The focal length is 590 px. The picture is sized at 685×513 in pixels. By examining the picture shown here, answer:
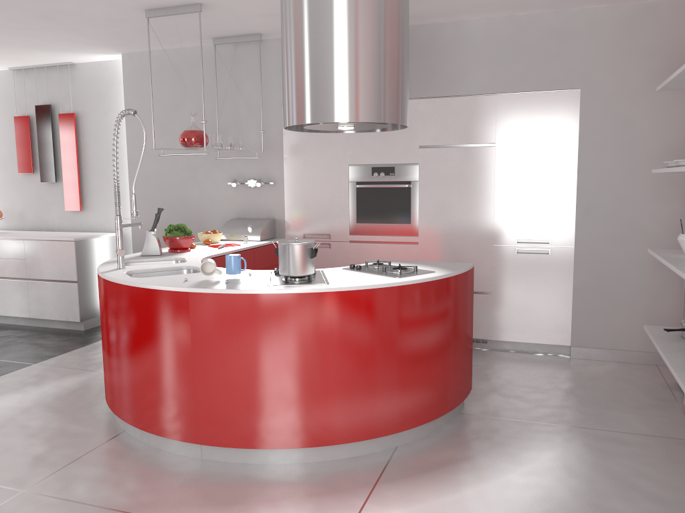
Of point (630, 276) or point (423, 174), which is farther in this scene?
point (423, 174)

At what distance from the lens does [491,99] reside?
4.57 meters

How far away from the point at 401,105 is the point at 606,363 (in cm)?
278

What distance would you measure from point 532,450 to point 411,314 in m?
0.93

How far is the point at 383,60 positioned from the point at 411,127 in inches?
81.1

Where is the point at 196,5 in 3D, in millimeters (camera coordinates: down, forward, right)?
(-1724, 4073, -1003)

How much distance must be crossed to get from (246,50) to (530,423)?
3804mm

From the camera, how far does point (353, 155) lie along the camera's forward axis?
4.98m

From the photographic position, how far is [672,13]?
4107 mm

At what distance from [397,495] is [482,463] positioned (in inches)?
20.8

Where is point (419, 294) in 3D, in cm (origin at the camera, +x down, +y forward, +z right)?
(20, 303, 39)

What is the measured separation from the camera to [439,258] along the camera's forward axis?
4.85m

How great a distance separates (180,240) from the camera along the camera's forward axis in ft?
13.9

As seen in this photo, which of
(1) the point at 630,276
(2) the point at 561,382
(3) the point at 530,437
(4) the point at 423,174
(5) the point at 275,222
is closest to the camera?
(3) the point at 530,437

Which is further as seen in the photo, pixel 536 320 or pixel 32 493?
pixel 536 320

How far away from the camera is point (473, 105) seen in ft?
15.1

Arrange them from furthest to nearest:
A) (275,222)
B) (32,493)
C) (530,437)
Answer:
(275,222) > (530,437) > (32,493)

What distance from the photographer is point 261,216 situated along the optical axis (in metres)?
5.33

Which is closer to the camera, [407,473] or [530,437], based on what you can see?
[407,473]

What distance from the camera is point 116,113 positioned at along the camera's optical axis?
5949 mm

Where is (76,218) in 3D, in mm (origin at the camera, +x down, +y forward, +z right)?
(-407, 6274, -2812)

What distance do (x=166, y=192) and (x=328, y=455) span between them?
138 inches

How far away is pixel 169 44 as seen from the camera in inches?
207
